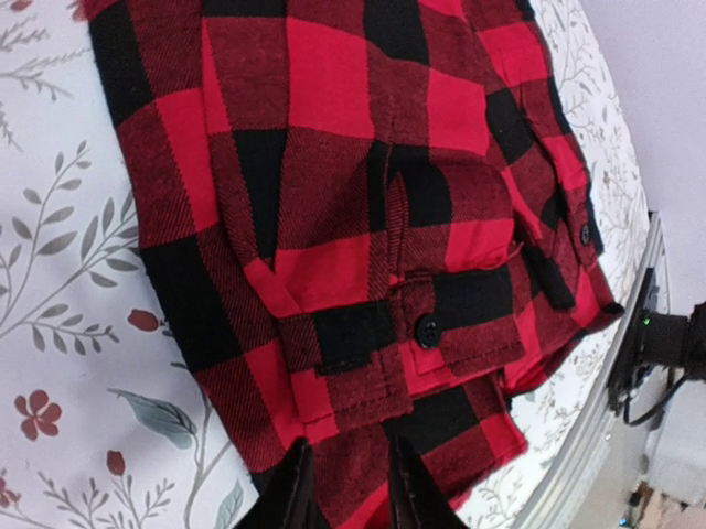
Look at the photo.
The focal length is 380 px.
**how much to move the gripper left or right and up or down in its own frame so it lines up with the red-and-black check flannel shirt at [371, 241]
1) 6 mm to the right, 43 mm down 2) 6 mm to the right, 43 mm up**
2)

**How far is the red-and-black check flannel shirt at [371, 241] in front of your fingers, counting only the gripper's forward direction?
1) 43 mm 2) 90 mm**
1)

